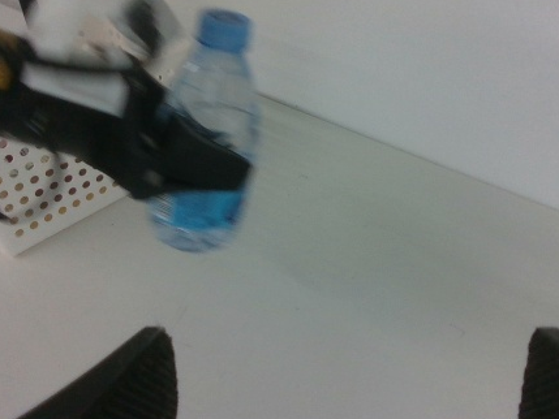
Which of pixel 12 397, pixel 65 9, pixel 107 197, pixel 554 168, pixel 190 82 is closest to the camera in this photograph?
pixel 65 9

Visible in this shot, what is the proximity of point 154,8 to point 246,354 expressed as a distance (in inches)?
11.51

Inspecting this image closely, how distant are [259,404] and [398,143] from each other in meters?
0.388

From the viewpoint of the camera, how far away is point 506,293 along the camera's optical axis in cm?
52.8

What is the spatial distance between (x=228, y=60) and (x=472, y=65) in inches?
13.90

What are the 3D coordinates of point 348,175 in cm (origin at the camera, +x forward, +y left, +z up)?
(69.3, -8.2, 4.1)

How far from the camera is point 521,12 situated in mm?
536

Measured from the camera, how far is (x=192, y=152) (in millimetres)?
330

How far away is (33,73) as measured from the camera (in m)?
0.306

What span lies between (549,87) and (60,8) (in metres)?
0.443

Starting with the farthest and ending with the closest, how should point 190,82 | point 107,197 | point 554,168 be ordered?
point 107,197 > point 554,168 > point 190,82

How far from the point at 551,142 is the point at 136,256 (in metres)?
0.435

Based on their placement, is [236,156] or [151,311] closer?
[236,156]

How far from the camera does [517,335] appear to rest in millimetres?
491

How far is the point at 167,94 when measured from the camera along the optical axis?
34.3 centimetres

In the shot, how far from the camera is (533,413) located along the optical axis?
0.358 ft

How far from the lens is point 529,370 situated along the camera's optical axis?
11.1 centimetres

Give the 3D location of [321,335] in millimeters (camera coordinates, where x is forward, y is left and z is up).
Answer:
(508, -36, -109)

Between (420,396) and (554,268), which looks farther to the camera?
(554,268)

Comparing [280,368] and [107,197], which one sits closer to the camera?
[280,368]

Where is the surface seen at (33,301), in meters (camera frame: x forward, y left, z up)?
(0.563, 0.226, -0.085)

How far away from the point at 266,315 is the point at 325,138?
30.5 cm

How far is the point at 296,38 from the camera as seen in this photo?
2.461ft
